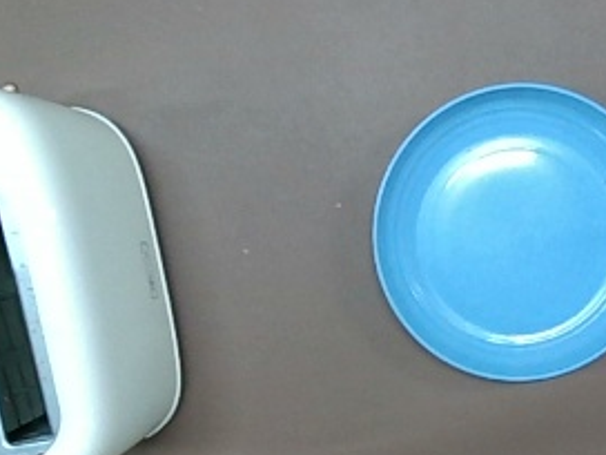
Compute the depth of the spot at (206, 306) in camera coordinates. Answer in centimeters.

62.6

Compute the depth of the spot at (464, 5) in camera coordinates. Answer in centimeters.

60.1

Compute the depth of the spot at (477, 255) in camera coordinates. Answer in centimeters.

59.5

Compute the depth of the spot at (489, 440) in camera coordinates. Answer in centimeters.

60.1

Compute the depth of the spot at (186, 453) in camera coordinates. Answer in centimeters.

62.9

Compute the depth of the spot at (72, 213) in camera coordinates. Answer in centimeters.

48.6

